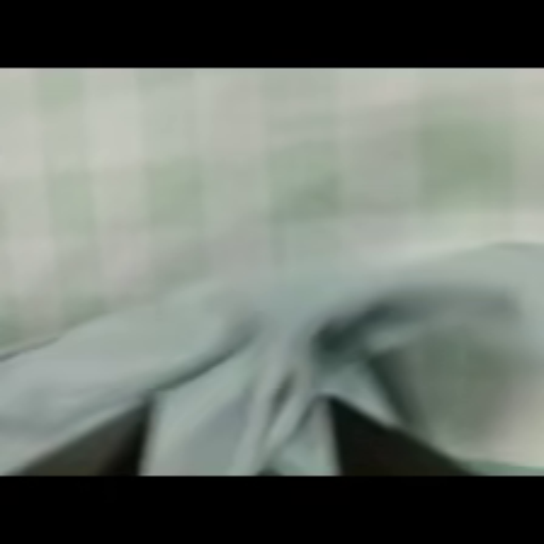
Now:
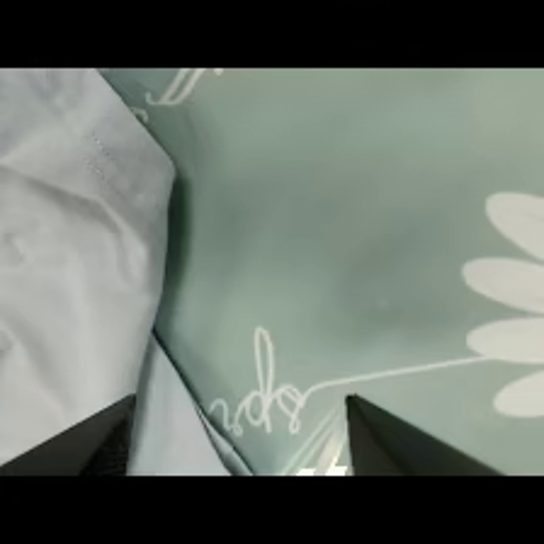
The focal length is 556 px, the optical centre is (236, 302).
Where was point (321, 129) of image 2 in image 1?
out of view
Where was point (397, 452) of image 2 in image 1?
on the gripper
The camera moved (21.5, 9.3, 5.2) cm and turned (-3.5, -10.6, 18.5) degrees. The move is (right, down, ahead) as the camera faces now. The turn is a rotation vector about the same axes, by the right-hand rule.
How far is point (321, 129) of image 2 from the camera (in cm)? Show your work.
Same point in image 1: out of view, so can't triangulate
Estimated depth ≈ 17.7 cm
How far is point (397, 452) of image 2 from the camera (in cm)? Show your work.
Same point in image 1: it moves with the camera, so can't triangulate
Estimated depth ≈ 15.2 cm
